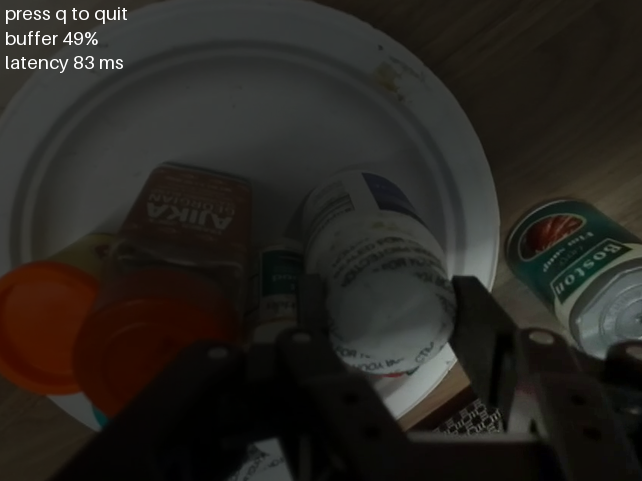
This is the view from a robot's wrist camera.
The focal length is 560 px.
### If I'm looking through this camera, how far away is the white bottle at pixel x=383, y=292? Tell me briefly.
The camera is 160 mm from the white bottle at pixel x=383, y=292.

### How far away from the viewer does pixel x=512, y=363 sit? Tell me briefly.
Close to 127 mm.

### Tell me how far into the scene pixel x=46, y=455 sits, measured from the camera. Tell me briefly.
290 mm.

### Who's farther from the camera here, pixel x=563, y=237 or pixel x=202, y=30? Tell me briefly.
Probably pixel x=563, y=237.

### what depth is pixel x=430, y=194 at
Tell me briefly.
About 238 mm.

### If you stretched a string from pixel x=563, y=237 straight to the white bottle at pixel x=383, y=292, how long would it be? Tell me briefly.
108 mm or so.

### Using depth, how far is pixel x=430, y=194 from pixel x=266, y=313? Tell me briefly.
About 92 mm, straight-line.

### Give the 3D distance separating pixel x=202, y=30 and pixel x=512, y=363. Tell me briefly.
It's about 144 mm.

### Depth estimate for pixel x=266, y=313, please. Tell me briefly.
Looks like 191 mm.

